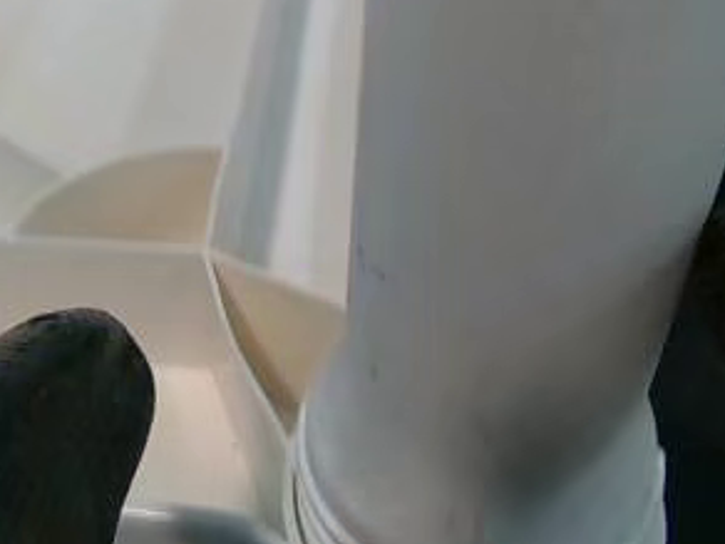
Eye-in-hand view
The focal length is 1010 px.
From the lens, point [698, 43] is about 0.076m away.
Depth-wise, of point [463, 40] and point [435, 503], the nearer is point [463, 40].
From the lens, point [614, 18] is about 0.072m away.
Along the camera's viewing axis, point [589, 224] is 0.085m out.
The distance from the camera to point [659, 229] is 0.088m.
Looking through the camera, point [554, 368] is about 0.095m away.
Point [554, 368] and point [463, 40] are 0.035m apart.
